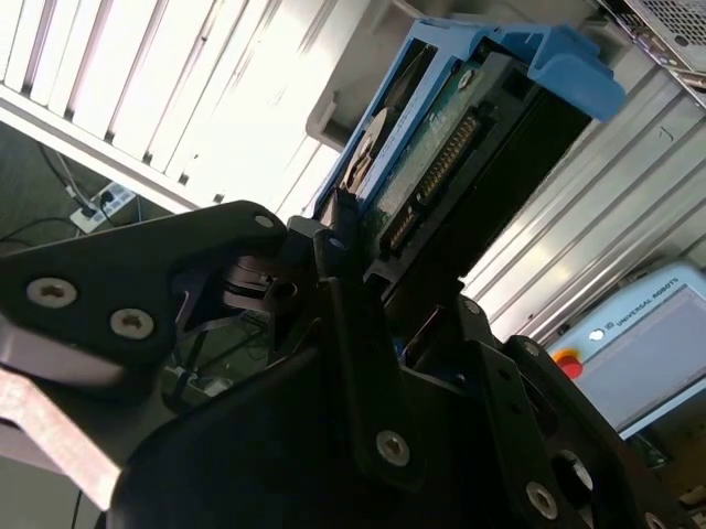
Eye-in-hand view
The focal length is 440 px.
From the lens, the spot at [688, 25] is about 30.2 centimeters away.
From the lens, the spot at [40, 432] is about 6.4 centimeters away.
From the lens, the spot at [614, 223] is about 48.7 centimeters away.
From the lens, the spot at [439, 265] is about 12.2 centimeters away.
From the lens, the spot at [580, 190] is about 46.6 centimeters away.
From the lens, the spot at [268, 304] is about 11.0 centimeters away.
